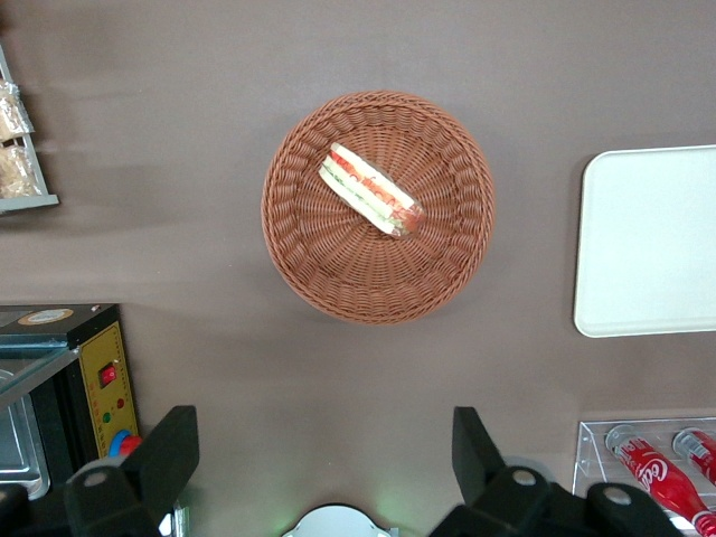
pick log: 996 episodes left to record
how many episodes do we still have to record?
There are 996 episodes left to record.
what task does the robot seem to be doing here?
handling packaged food
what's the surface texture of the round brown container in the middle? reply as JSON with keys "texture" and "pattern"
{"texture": "woven", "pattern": "concentric rings"}
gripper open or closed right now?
open
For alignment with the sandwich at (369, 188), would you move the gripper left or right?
right
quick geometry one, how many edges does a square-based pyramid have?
eight edges
